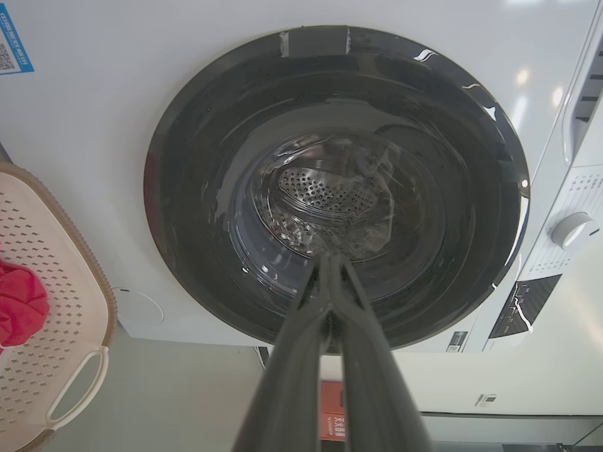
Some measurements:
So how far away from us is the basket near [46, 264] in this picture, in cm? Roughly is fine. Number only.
48
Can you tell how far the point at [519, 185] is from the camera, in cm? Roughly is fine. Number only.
37
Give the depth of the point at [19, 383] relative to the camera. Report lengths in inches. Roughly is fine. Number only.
17
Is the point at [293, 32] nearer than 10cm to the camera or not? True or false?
False.
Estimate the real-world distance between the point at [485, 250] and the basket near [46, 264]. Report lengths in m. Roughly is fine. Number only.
0.64
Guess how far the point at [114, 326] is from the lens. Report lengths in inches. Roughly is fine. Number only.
20
